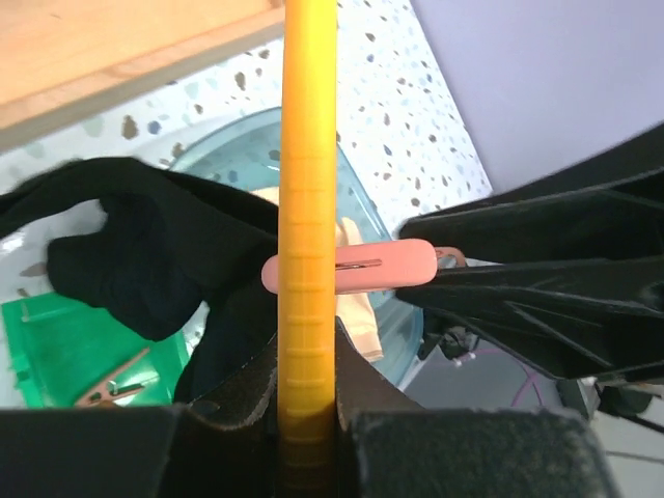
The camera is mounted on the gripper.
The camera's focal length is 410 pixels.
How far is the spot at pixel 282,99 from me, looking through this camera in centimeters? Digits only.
7.9
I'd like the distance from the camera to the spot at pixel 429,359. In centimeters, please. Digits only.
66.3
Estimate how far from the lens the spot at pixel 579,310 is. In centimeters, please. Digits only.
14.0
